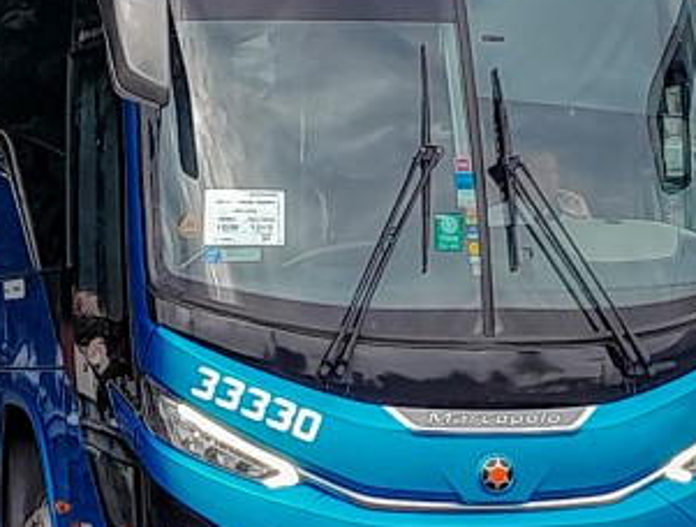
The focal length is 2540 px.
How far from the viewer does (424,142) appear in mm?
9218

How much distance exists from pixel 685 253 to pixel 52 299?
2.54 meters

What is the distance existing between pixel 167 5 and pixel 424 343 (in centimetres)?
153

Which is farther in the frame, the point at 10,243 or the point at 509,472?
the point at 10,243

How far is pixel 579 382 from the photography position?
29.7 ft

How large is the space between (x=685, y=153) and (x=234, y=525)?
7.49 feet

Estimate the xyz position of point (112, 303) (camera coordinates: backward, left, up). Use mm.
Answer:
(-9387, 875, -150)

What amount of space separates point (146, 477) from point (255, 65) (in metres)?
1.55

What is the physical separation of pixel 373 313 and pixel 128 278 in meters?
0.94

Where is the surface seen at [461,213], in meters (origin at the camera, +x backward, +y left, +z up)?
(-9.13, -0.41, 0.18)

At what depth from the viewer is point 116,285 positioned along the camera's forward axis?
9363mm

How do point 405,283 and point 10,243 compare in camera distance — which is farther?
point 10,243

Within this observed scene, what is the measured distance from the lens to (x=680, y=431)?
922cm

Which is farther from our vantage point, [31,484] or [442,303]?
[31,484]

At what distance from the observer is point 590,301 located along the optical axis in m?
9.16

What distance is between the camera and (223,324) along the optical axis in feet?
29.4

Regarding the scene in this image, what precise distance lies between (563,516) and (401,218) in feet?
3.94

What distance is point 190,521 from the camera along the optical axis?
8.84 m

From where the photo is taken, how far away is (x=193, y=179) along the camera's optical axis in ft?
30.1

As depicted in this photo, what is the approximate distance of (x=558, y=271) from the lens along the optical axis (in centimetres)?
916

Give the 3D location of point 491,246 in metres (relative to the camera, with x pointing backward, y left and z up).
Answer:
(-9.12, -0.51, 0.06)
